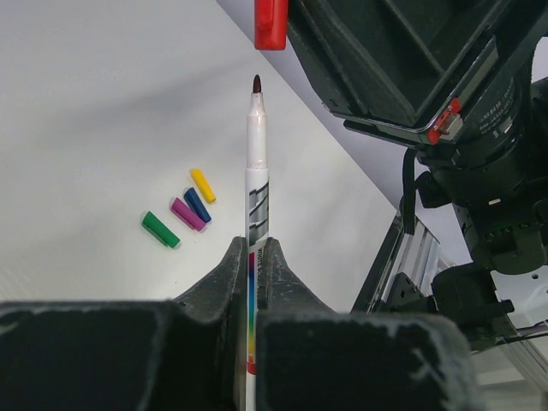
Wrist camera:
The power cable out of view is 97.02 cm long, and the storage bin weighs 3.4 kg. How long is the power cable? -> The power cable is 97.02 cm long.
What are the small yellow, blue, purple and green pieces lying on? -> A white tabletop
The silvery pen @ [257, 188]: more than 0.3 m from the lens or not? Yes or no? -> no
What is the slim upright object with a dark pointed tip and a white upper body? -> A marker pen
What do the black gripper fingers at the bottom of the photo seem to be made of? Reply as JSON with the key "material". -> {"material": "plastic"}
